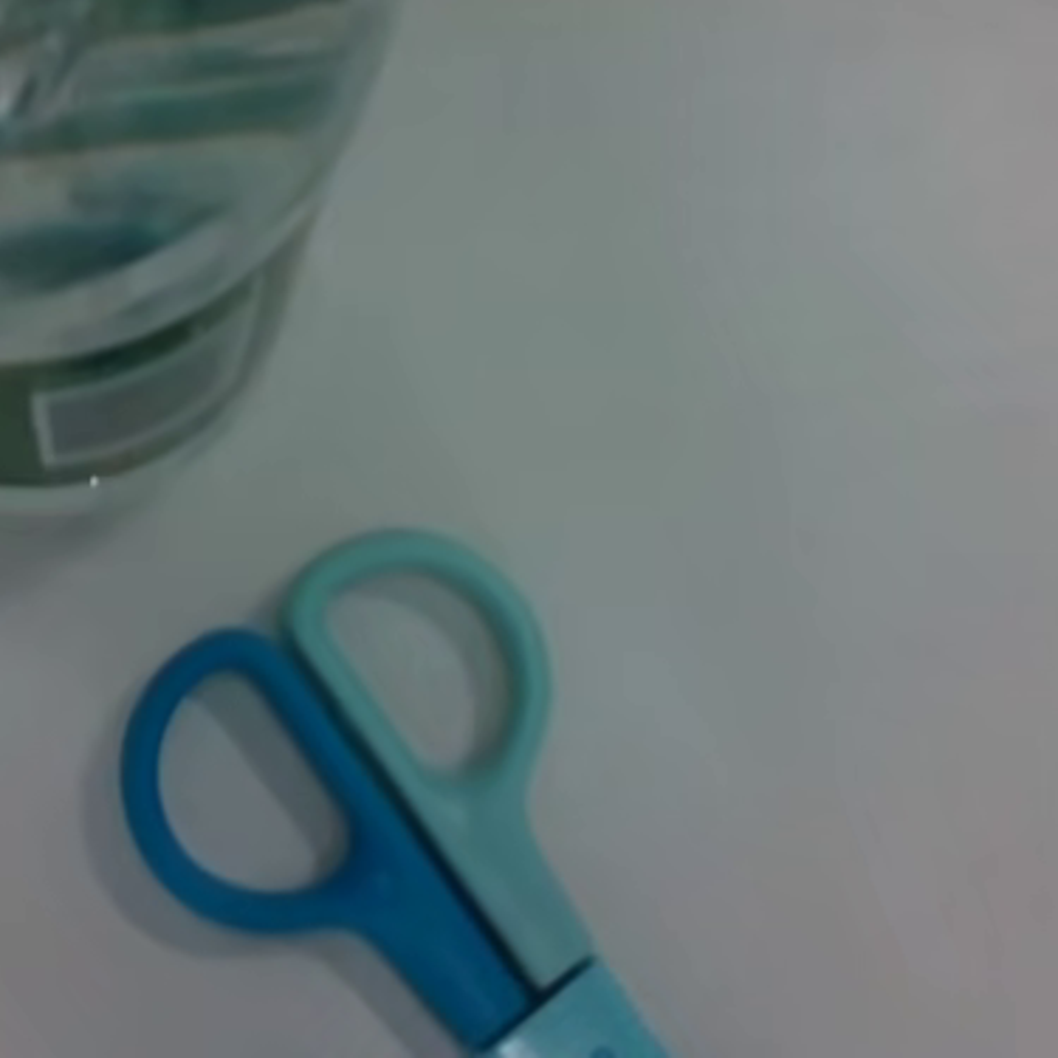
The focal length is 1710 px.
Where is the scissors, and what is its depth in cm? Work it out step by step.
Pixel: (447, 887)
Edge pixels: (180, 896), (526, 793)
Size in the image = √((526 − 180)² + (896 − 793)²) = 361 px
Actual size ≈ 4.2 cm
Depth = focal length × actual size ÷ size in the image = 1710 × 4.2 ÷ 361 = 19.9 cm
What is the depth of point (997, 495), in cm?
21.9
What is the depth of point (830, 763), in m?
0.209
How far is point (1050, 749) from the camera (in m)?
0.212
